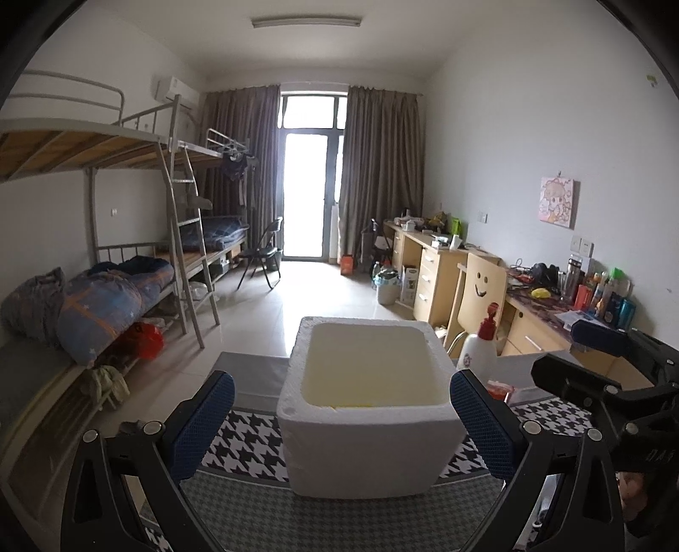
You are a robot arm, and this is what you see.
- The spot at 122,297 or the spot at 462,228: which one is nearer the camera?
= spot at 122,297
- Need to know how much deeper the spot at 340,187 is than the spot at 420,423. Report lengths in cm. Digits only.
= 334
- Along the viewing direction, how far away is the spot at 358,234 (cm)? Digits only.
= 368
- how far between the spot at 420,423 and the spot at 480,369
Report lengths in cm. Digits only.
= 21
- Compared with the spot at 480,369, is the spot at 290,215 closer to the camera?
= no
